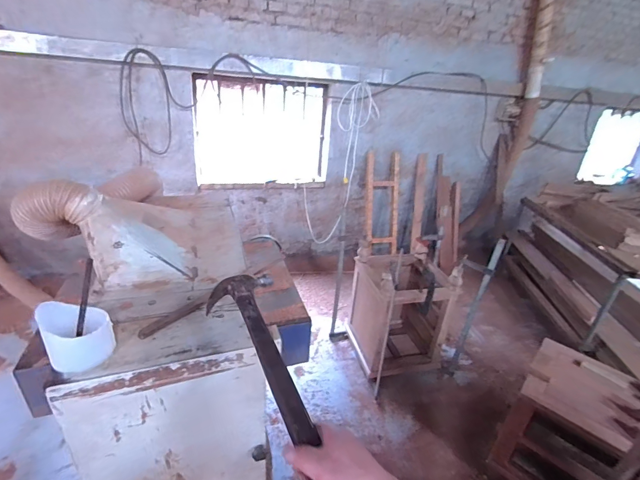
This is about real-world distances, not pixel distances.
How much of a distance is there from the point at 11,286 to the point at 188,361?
2010 mm

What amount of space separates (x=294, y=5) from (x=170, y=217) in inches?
68.74

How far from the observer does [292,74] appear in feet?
7.373

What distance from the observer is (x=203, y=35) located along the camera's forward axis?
1999 millimetres

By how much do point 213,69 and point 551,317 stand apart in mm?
2545

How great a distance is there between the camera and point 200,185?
2409 millimetres

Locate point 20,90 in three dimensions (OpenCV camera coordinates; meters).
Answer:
(-1.649, -0.826, 1.837)

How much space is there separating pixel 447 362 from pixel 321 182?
61.83 inches

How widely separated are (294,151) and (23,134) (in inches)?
65.42

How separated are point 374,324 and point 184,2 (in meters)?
2.069

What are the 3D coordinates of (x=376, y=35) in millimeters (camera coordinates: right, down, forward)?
(386, -1391, 2270)

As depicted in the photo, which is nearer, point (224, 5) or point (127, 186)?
point (127, 186)

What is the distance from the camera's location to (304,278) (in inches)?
100.01

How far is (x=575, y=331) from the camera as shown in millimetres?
1784

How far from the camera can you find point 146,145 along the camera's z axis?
2122 millimetres

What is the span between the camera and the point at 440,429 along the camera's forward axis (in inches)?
59.83

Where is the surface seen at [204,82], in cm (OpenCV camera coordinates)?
(-73.7, -100.0, 212.0)

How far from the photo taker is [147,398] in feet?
2.001

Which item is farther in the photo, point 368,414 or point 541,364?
point 368,414

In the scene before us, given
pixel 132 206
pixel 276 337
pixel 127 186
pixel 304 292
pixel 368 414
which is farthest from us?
pixel 304 292

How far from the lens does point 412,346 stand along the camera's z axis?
186.8 cm

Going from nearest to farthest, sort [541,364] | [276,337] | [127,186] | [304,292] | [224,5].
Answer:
1. [276,337]
2. [127,186]
3. [541,364]
4. [224,5]
5. [304,292]

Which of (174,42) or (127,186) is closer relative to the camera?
(127,186)
